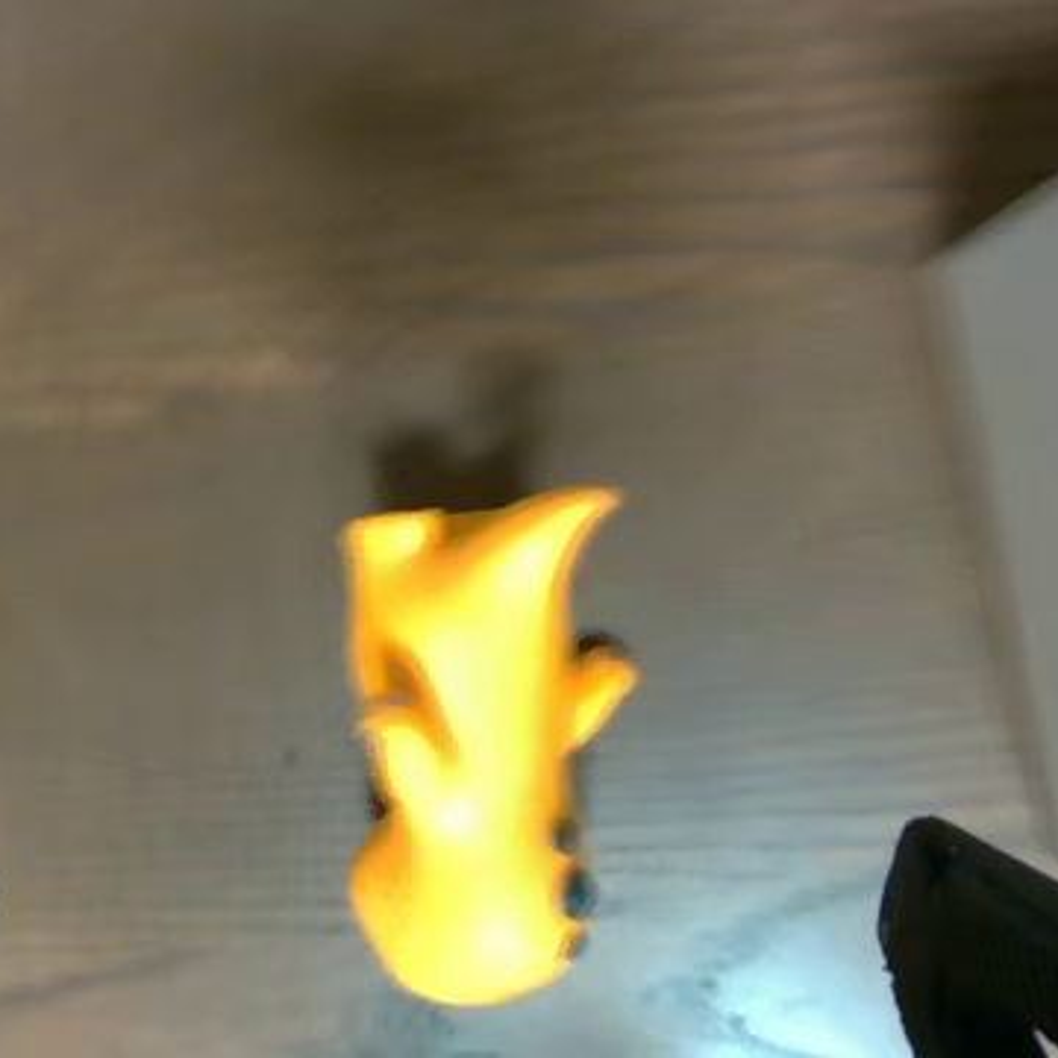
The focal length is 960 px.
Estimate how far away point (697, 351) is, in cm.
29.7
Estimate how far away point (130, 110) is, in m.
0.32
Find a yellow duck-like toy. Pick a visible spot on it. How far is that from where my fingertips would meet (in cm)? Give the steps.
Where the fingertips would meet: at (409, 868), depth ~ 9.5 cm
Yellow duck-like toy: at (486, 700), depth ~ 24.2 cm
Forward = object depth - fingertip depth = 24.2 - 9.5 = 14.7 cm
Right of the fingertips ~ 1.8 cm
Down from the fingertips ~ 0.9 cm
Distance = sqrt(forward**2 + right**2 + down**2) = sqrt(14.7**2 + 1.8**2 + 0.9**2) = 14.8 cm
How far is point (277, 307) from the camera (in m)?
0.31
